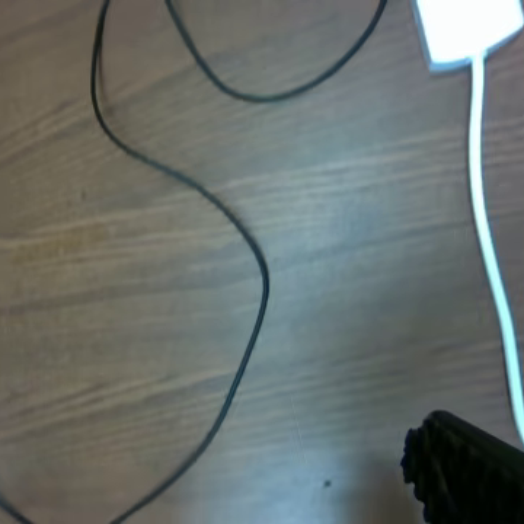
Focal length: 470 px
Prompt: How much left-right adjustment before the fingers are lined up with the white plug seen at (466, 26)? Answer in a sentence.
Response: Lining my fingers up with the white plug seen at (466, 26) takes a sideways move of 7.8 inches right.

